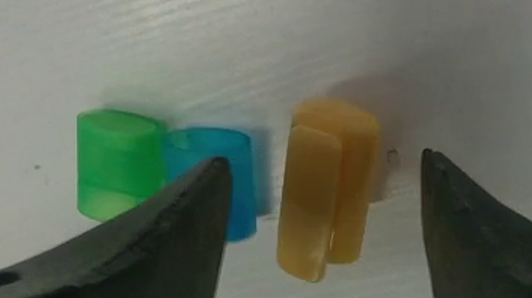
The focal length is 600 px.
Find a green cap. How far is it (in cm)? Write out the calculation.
Position in the image: (122, 170)
Edges: (79, 165), (165, 165)
Size in the image = 165 - 79 = 86 px
Actual size ≈ 2.6 cm
Depth = focal length × actual size / size in the image = 600 × 2.6 / 86 = 18.1 cm
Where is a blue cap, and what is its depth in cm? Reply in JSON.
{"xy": [189, 146], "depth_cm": 16.8}
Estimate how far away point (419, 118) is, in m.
0.160
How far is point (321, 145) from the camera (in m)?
0.149
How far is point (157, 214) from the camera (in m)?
0.103
